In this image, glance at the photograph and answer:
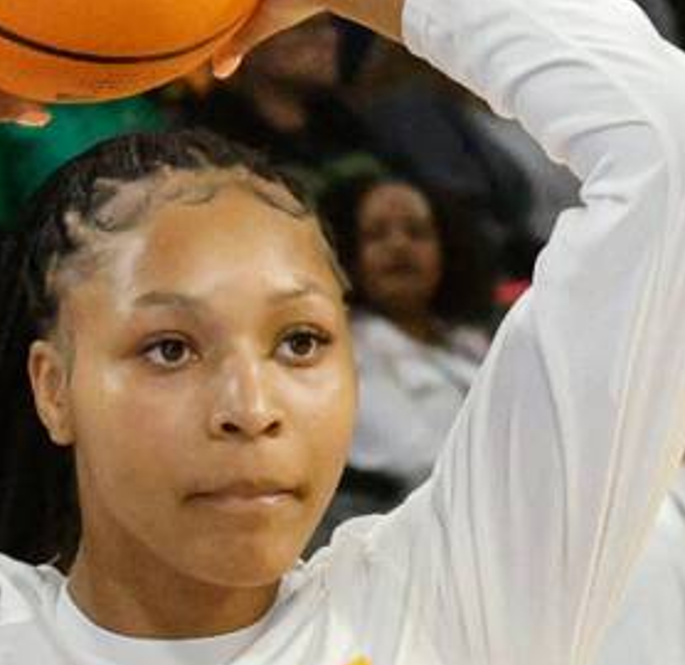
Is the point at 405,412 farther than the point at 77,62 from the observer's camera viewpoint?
Yes

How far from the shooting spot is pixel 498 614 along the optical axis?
4.76 metres

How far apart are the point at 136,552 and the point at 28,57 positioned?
0.42 m

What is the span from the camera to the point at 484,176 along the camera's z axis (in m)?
14.2

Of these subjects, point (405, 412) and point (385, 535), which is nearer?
point (385, 535)

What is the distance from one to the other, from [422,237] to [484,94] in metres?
7.94

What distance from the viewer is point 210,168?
4971mm

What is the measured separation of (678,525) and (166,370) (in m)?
4.57

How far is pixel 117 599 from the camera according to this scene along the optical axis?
4871 mm

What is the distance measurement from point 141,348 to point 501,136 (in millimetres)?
9641

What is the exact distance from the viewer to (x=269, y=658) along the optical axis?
4.78 meters

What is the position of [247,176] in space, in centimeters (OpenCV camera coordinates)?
(-7, -12, 496)

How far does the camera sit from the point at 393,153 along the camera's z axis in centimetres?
1389

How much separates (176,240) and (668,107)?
0.39 m

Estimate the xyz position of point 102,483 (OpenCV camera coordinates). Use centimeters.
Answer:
(-17, 11, 480)

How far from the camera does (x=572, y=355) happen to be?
467 cm

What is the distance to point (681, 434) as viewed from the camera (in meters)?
4.75

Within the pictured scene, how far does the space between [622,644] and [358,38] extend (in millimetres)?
5472

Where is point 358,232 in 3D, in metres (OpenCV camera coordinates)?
(0.03, -0.19, 12.82)

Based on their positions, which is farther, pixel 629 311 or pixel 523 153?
pixel 523 153

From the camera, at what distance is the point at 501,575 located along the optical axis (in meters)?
4.77
